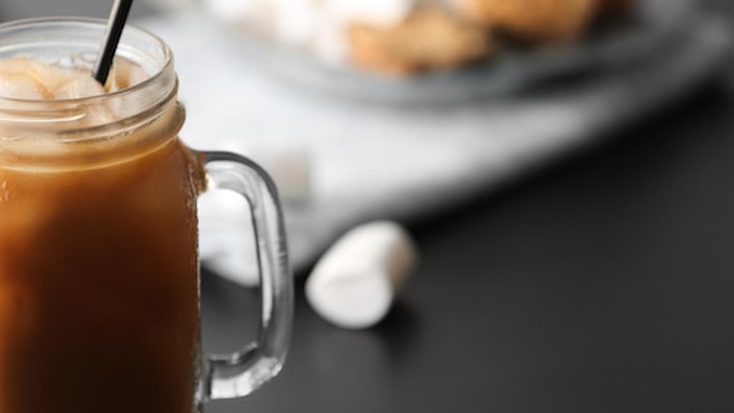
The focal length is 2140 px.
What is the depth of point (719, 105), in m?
0.88
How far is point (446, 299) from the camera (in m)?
0.72
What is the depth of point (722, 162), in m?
0.82
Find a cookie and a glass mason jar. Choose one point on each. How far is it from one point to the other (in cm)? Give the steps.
Cookie: pixel (418, 43), depth ≈ 84.6 cm
Glass mason jar: pixel (79, 281), depth ≈ 58.1 cm
Gap across the image ≈ 14.0 cm
Depth gap = 84.6 - 58.1 = 26.5 cm
Straight-line distance = √(gap across the image² + depth gap²) = √(14.0² + 26.5²) = 30.0 cm
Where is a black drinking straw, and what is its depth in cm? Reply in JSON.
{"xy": [119, 14], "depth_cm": 58.6}
